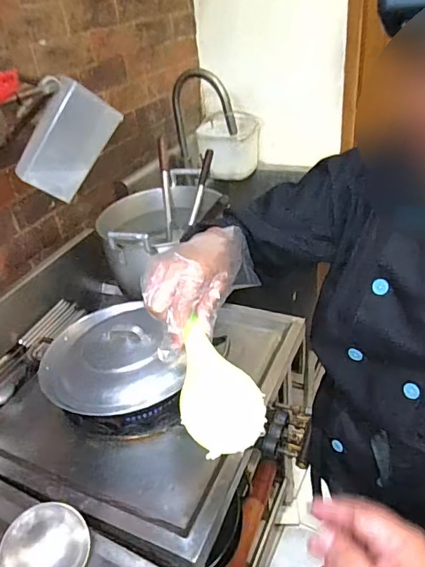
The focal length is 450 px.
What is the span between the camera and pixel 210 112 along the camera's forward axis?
5.777 feet

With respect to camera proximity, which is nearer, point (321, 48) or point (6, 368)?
point (6, 368)

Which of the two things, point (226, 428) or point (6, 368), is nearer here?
point (226, 428)

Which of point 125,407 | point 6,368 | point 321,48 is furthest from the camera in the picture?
point 321,48

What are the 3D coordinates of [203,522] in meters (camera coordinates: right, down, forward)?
(-0.014, 0.389, 0.729)

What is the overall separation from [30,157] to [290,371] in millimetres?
809

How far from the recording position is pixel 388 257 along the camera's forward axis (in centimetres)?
55.4

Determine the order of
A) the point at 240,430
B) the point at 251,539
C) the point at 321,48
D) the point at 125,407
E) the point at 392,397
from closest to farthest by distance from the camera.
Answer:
1. the point at 240,430
2. the point at 392,397
3. the point at 125,407
4. the point at 251,539
5. the point at 321,48

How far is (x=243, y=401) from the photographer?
0.376 meters

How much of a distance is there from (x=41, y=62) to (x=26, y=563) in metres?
1.021

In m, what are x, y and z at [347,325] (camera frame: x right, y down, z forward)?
(0.181, 0.056, 0.602)

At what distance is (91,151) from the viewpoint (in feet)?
2.997

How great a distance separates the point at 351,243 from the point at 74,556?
631 mm

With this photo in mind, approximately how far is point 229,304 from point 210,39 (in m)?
0.979

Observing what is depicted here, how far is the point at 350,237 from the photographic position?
60.7 centimetres

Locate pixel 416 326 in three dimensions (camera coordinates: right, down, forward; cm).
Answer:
(24.1, 5.1, 53.0)

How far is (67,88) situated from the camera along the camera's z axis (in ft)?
2.734

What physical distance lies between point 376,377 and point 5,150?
89.0 centimetres

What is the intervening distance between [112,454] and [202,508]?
0.721 feet

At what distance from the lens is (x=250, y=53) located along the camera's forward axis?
1.581 m

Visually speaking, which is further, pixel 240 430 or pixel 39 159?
pixel 39 159

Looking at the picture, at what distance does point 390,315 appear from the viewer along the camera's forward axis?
555 millimetres

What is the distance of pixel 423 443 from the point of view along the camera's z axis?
56.0 centimetres
